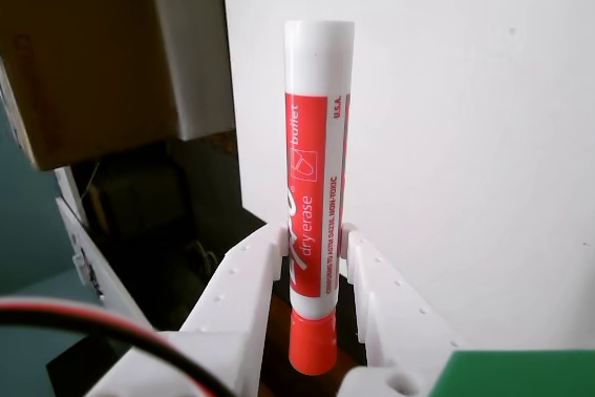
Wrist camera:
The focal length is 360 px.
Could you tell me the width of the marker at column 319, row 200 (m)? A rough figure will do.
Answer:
About 0.02 m.
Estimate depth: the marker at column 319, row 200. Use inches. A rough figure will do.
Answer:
5 in.
